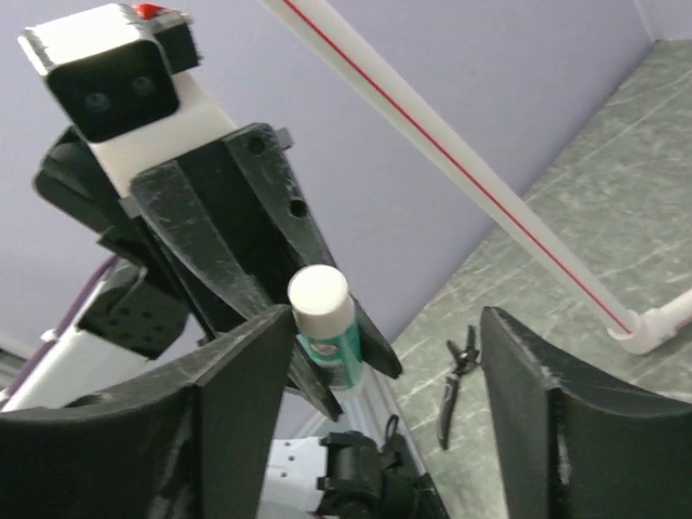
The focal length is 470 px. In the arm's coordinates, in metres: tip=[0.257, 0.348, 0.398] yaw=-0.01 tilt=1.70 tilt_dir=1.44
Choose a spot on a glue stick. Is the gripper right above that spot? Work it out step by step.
Glue stick: pixel (316, 291)
Where the gripper would land: (388, 316)
Gap right in the image ≈ -0.009 m
Gap up in the image ≈ 0.000 m
Image right, in the arm's axes = (cos(yaw), sin(yaw)) = (cos(-0.01), sin(-0.01)) = (1.000, -0.010)
Image up, in the arm's axes = (-sin(yaw), cos(yaw)) = (0.010, 1.000)
Move = gap right × image right + gap up × image up = -0.009 × (1.000, -0.010) + 0.000 × (0.010, 1.000) = (-0.009, 0.000) m
Target = tip + move = (0.257, 0.348) + (-0.009, 0.000) = (0.248, 0.348) m
Length of the move = √((-0.009)² + 0.000²) = 0.009 m
Lined up (within 0.02 m)? 0.009 < 0.02, so yes
